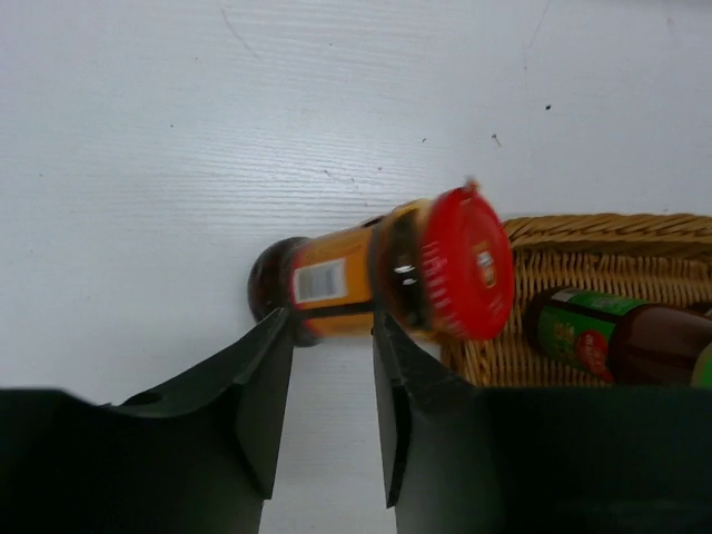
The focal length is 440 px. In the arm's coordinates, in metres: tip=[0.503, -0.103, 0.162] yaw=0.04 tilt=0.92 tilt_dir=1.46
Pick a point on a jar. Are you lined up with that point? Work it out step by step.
Jar: pixel (431, 261)
Where the gripper would land, going straight down: (317, 312)
Offset right in the picture ≈ 0.034 m
Offset up in the picture ≈ 0.021 m
Picture right, in the arm's axes = (cos(yaw), sin(yaw)) = (cos(0.04), sin(0.04)) = (0.999, 0.040)
Picture up, in the arm's axes = (-sin(yaw), cos(yaw)) = (-0.040, 0.999)
Move = offset right × picture right + offset up × picture up = 0.034 × (0.999, 0.040) + 0.021 × (-0.040, 0.999) = (0.033, 0.022) m
Goal = tip + move = (0.503, -0.103) + (0.033, 0.022) = (0.536, -0.081) m
Distance to move = √(0.033² + 0.022²) = 0.040 m
Lined up (within 0.02 m)? 0.040 ≥ 0.02, so no
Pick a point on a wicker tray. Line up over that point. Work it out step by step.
Wicker tray: pixel (653, 258)
Where the gripper would land, going straight down: (317, 312)
Offset right in the picture ≈ 0.266 m
Offset up in the picture ≈ 0.031 m
Picture right, in the arm's axes = (cos(yaw), sin(yaw)) = (cos(0.04), sin(0.04)) = (0.999, 0.040)
Picture up, in the arm's axes = (-sin(yaw), cos(yaw)) = (-0.040, 0.999)
Move = offset right × picture right + offset up × picture up = 0.266 × (0.999, 0.040) + 0.031 × (-0.040, 0.999) = (0.264, 0.042) m
Goal = tip + move = (0.503, -0.103) + (0.264, 0.042) = (0.767, -0.061) m
Distance to move = √(0.264² + 0.042²) = 0.267 m
Lined up already (within 0.02 m)? 0.267 ≥ 0.02, so no
